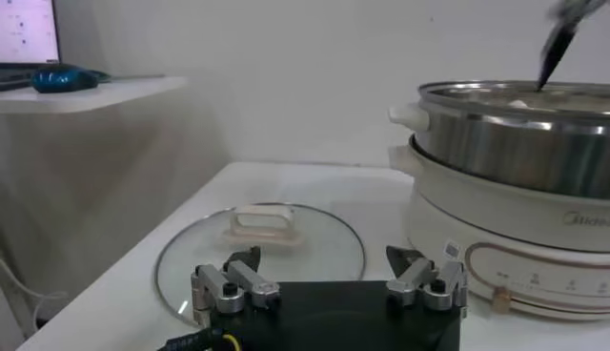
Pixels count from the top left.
I'm checking: the point at x=278, y=51 further than 50 cm from the camera? (Y/N)

Y

How far does the point at x=31, y=127 lie from the point of view of this shot?

approx. 83.1 cm

What's the camera-distance offset of the point at x=206, y=130 beyond the point at x=161, y=91?

approx. 21.6 cm

Distance from camera to the point at x=369, y=74: does it exceed 40 cm? (Y/N)

Y

Where along the depth axis is the point at x=152, y=55, counting from the camera?

approx. 72.7 cm

